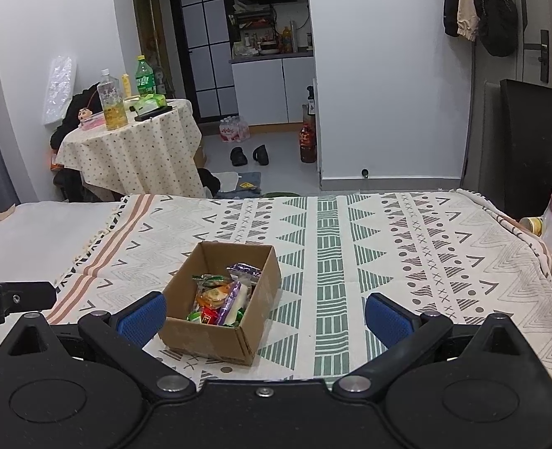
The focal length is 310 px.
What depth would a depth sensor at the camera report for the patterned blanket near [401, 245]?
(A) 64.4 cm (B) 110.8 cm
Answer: A
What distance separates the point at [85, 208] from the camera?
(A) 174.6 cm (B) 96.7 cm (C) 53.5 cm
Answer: B
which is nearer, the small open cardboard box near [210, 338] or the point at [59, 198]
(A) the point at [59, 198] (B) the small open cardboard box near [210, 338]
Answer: B
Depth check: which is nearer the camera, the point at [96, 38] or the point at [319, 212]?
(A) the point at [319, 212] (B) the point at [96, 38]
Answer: A
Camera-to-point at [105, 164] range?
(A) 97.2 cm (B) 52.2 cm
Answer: A
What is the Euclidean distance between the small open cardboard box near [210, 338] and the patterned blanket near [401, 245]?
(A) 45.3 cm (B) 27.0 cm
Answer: A
